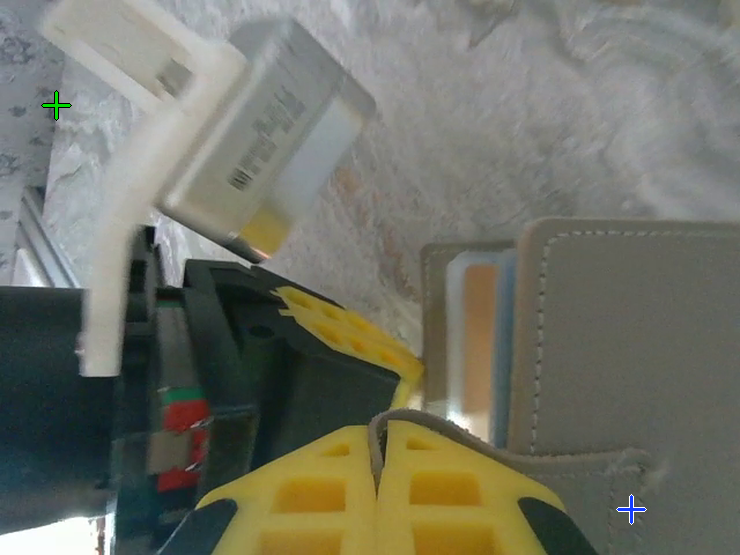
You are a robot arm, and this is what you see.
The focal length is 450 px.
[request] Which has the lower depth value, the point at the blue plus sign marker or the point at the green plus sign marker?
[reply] The point at the blue plus sign marker sits closer.
